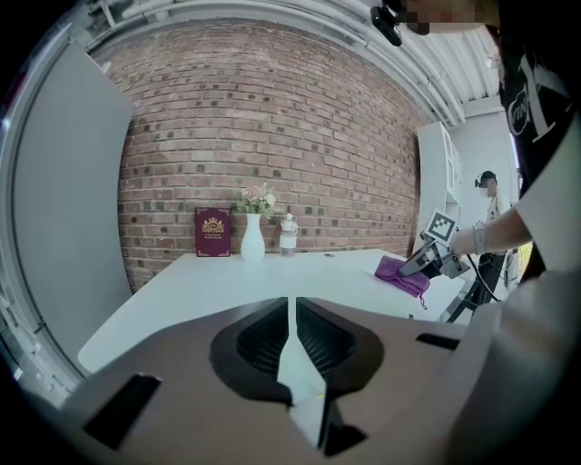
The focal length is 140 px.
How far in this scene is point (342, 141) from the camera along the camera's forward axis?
0.719 metres

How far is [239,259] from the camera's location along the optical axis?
22.77 inches

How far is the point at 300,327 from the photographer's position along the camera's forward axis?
0.317 ft

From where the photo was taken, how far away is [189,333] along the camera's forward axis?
44mm

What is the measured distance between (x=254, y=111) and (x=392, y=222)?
1.222m

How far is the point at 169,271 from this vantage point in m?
0.387

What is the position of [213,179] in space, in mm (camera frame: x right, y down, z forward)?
(-352, -238, 562)

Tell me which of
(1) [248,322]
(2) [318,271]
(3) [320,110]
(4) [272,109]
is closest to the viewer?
(1) [248,322]

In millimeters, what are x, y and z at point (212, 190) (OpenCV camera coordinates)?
(-356, -188, 569)

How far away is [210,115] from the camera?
1.614 ft

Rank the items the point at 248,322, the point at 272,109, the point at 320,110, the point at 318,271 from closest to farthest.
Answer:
the point at 248,322 < the point at 318,271 < the point at 272,109 < the point at 320,110

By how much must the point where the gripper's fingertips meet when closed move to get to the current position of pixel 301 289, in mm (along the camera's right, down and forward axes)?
(26, 120, 277)

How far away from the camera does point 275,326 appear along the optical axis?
81 mm

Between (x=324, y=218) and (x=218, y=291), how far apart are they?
63.3 cm

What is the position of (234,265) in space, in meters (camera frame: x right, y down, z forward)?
(-0.219, 0.138, 0.511)

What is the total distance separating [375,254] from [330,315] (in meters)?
0.865

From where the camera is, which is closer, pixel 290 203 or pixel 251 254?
pixel 251 254

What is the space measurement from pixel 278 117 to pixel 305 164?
0.961 ft

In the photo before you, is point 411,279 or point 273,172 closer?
point 411,279

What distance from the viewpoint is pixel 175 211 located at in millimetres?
529

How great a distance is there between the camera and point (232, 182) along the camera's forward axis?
591mm

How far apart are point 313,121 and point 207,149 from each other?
1.915ft

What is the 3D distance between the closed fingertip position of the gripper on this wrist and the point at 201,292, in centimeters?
34.0

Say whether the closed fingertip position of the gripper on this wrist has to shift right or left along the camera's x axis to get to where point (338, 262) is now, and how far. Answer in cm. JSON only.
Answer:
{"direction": "right", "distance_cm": 21.7}

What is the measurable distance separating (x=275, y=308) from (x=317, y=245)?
0.716 m

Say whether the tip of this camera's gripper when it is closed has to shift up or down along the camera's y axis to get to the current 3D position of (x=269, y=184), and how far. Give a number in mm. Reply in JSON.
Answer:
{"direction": "up", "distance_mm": 278}
